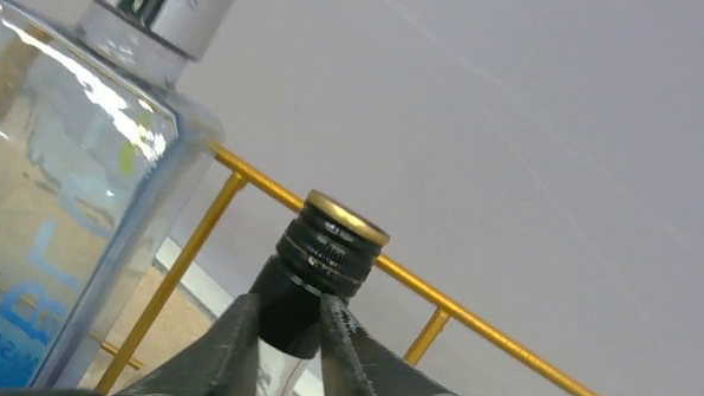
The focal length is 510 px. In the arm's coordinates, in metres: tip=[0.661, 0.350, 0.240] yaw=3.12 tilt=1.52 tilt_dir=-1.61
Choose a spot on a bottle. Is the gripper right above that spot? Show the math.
Bottle: at (53, 153)
Going straight down, the gripper lands at: (288, 334)
Gap right in the image ≈ -0.070 m
Gap up in the image ≈ 0.018 m
Image right, in the arm's axes = (cos(yaw), sin(yaw)) = (cos(3.12), sin(3.12)) = (-1.000, 0.022)
Image up, in the arm's axes = (-sin(yaw), cos(yaw)) = (-0.022, -1.000)
Move = gap right * image right + gap up * image up = -0.070 * (-1.000, 0.022) + 0.018 * (-0.022, -1.000) = (0.070, -0.020) m
Goal = tip + move = (0.661, 0.350) + (0.070, -0.020) = (0.731, 0.330) m
Length of the move = sqrt(0.070^2 + (-0.020)^2) = 0.073 m
Lined up (within 0.02 m)? 0.073 >= 0.02, so no
